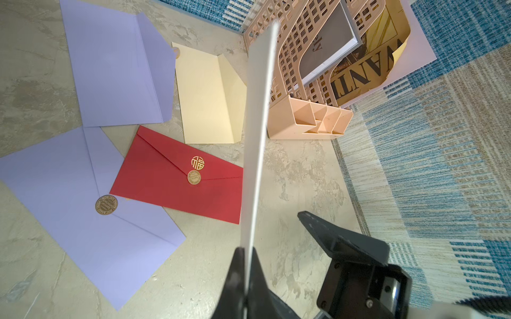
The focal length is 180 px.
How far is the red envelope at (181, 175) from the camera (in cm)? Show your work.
Real size ≈ 10.7 cm
Opposite edges: (174, 208), (189, 146)
Apparent size = sqrt((189 - 174)^2 + (208 - 146)^2) = 64 px
Distance from the camera = focal length * real size / apparent size = 180 * 10.7 / 64 = 30.1 cm
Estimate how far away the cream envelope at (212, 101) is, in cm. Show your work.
Real size ≈ 21.5 cm
Opposite edges: (207, 53), (218, 143)
Apparent size = sqrt((218 - 207)^2 + (143 - 53)^2) = 91 px
Distance from the camera = focal length * real size / apparent size = 180 * 21.5 / 91 = 42.5 cm
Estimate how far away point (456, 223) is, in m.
0.47
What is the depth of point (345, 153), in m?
0.68
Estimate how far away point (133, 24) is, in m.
0.34
